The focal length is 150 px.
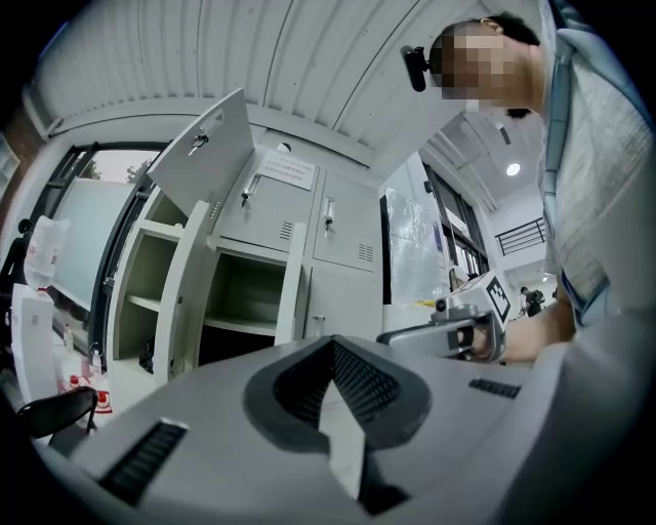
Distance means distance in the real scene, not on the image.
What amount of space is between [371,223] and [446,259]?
163.5cm

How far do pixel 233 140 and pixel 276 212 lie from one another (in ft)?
0.937

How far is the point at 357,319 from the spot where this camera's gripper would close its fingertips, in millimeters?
425

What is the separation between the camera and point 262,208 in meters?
0.478

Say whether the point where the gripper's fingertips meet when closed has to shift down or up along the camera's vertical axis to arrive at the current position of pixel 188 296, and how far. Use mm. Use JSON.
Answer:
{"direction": "down", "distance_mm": 39}

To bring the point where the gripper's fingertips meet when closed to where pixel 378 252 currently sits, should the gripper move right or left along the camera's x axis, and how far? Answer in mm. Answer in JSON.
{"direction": "right", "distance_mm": 199}

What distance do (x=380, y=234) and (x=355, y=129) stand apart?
140.0 cm

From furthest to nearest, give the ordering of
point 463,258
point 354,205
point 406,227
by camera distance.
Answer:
point 463,258
point 406,227
point 354,205

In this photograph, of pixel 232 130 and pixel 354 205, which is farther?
pixel 354 205

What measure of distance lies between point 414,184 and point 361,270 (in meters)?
2.087

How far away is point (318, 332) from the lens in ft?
1.395

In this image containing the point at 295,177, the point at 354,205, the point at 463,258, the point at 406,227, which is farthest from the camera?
the point at 463,258

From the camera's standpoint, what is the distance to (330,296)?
1.596 feet

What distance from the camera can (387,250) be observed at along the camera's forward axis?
0.711 meters

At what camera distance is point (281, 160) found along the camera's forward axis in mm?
557

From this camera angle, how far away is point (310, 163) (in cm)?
61.6

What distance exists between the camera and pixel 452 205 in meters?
3.259

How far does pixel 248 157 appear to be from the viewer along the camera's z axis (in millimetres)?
510

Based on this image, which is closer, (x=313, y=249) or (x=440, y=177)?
(x=313, y=249)

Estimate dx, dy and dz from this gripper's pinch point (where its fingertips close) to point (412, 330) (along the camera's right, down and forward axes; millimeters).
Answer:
(79, 19, 32)

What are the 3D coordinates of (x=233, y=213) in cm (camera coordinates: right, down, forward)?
(-30.3, -15.0, 43.4)

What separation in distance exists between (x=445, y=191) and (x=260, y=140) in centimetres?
439.1

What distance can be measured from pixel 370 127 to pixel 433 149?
10.005 ft

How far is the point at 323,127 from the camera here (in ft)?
4.237

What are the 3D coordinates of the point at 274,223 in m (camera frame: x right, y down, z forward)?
(-0.178, -0.124, 0.481)

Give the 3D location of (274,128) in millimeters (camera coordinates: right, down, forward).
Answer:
(-517, -1253, 1154)

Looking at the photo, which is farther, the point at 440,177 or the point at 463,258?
the point at 440,177
